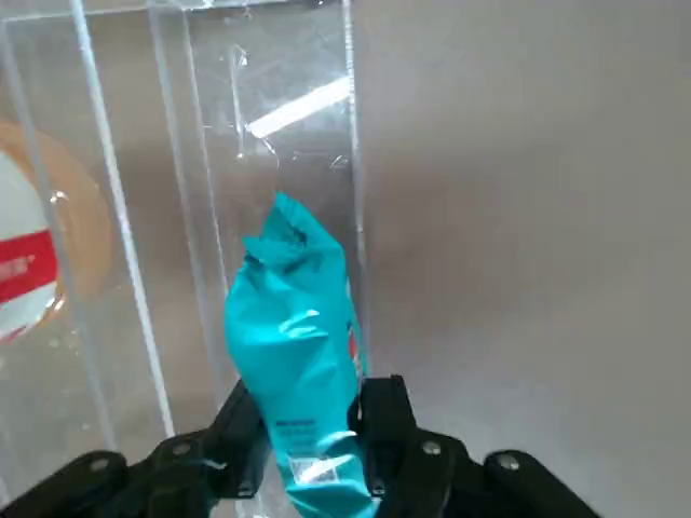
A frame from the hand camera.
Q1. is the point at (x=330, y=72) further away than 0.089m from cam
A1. Yes

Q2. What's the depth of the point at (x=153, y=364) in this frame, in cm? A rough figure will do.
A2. Estimated at 23cm.

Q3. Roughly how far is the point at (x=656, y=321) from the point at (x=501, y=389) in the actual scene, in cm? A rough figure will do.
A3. roughly 9cm

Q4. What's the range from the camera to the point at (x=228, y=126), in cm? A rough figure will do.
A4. Estimated at 20cm.

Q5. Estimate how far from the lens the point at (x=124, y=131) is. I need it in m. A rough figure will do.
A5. Estimated at 0.20m.

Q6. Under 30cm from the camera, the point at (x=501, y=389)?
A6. Yes

